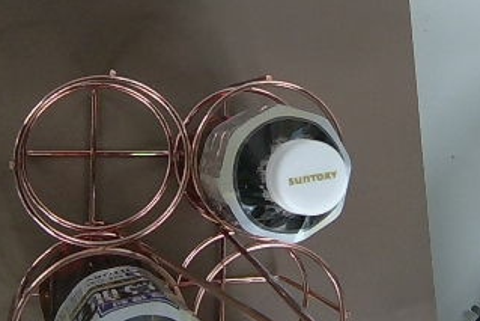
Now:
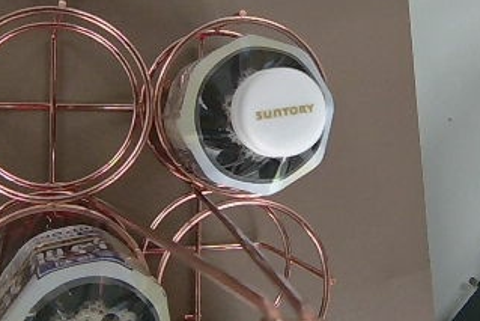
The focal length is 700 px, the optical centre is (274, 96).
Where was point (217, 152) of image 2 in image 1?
[252, 208]
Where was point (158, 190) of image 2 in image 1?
[188, 228]
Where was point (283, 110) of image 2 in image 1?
[311, 177]
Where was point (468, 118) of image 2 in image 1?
[470, 155]
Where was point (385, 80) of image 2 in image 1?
[393, 126]
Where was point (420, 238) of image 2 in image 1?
[426, 271]
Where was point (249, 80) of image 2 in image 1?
[281, 149]
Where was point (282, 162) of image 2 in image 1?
[307, 216]
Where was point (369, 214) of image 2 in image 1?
[378, 249]
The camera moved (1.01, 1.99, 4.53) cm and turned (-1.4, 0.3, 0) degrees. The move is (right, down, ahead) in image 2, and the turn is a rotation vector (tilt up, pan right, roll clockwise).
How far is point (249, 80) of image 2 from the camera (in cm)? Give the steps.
In image 1: (281, 149)
Lens distortion: small
Corrected for the turn = (281, 149) rotated by (1.4, -0.3, 0) degrees = (277, 132)
Parallax in y = 132 - 80 = 52 px
Pixels from centre = 132 - 96 = 36 px
Depth = (focal length * move down - pixels from centre * move ahead) / parallax = (700 * 1.99 - 36 * 4.53) / 52 = (1393 - 163.08) / 52 = 1229.92 / 52 = 23.7 cm
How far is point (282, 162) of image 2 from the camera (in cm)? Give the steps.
In image 1: (307, 216)
Lens distortion: small
Corrected for the turn = (307, 216) rotated by (1.4, -0.3, 0) degrees = (303, 198)
Parallax in y = 198 - 162 = 36 px
Pixels from centre = 198 - 96 = 102 px
Depth = (focal length * move down - pixels from centre * move ahead) / parallax = (700 * 1.99 - 102 * 4.53) / 36 = (1393 - 462.06) / 36 = 930.94 / 36 = 25.9 cm
